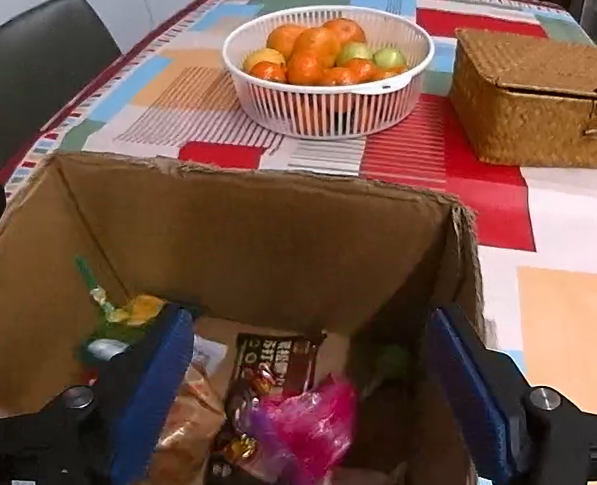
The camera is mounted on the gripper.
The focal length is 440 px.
[request] how far is the spot at <392, 176> from the spot at <360, 441> in real life
[reply] 26.0 cm
[request] For the log: distance between the spot at <183, 53> and the spot at <415, 275>?
[reply] 59.4 cm
[request] Can you estimate how far the spot at <167, 29> is from the spot at <139, 16>?
[reply] 80.5 cm
[request] Give me the depth of the spot at <360, 441>.
[reply] 24.6 cm
